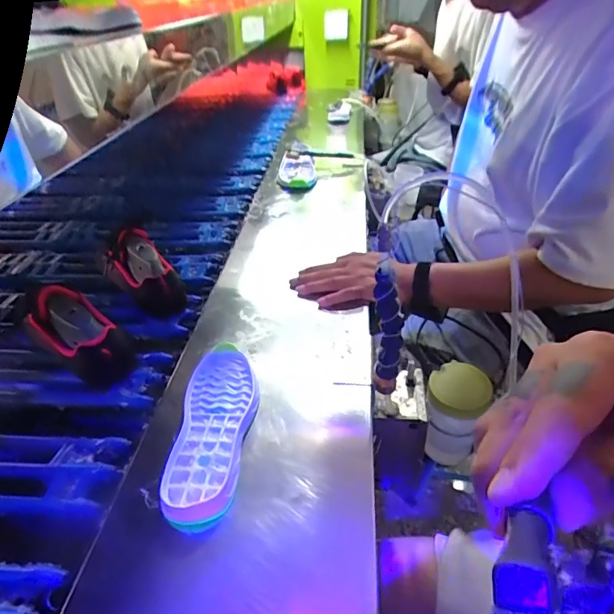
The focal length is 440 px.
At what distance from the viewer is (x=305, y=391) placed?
1.642ft

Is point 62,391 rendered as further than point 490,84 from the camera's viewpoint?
No

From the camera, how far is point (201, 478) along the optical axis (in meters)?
0.411

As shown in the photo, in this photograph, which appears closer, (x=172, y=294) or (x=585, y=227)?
(x=585, y=227)

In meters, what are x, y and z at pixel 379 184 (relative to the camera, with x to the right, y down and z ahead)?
(0.183, -0.312, 1.117)

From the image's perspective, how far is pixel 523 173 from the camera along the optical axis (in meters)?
0.648

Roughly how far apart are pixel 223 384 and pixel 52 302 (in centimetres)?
24.8

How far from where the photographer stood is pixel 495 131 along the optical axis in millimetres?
733

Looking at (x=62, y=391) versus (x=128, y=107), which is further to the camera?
(x=128, y=107)

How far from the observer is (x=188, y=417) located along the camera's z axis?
1.551 ft

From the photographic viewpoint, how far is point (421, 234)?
100.0 centimetres

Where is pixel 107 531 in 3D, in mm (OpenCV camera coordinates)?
(-173, 195, 382)

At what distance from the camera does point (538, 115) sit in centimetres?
59.1

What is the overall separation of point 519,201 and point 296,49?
5.249 ft

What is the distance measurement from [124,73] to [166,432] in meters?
1.274

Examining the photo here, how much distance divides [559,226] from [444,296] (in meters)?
0.165

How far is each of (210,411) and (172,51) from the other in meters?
1.279

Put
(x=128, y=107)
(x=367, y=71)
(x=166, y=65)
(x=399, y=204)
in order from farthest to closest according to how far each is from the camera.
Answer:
(x=367, y=71), (x=128, y=107), (x=166, y=65), (x=399, y=204)

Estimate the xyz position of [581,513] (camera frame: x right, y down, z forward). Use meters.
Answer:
(0.104, 0.078, 0.167)

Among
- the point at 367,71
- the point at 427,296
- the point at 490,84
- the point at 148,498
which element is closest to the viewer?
the point at 148,498

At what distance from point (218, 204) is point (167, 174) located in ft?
0.890

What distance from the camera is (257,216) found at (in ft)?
2.944

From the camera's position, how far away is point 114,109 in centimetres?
150.2
